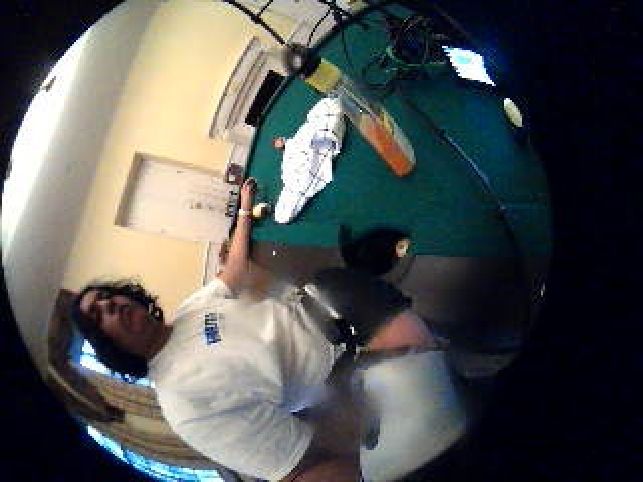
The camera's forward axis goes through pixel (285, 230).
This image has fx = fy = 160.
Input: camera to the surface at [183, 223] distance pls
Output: About 2.61 metres.
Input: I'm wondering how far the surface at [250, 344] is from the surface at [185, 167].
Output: About 3.32 metres.
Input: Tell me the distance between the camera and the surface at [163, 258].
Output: About 2.22 metres.
